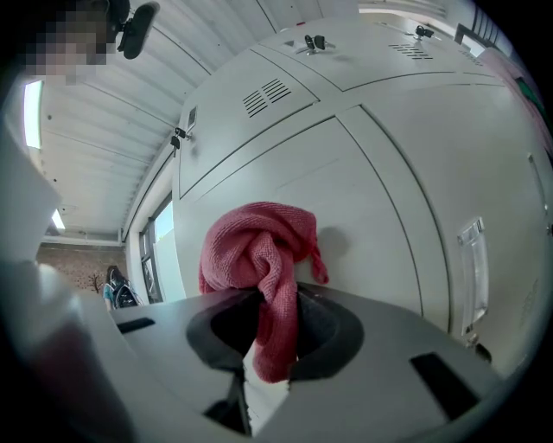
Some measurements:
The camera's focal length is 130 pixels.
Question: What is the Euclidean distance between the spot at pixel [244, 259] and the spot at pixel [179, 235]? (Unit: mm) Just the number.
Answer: 181

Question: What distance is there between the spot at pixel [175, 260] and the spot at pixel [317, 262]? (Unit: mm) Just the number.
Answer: 2058

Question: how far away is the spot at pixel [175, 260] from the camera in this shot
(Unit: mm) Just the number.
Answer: 1486

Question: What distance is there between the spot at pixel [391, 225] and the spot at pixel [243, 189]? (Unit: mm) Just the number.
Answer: 143

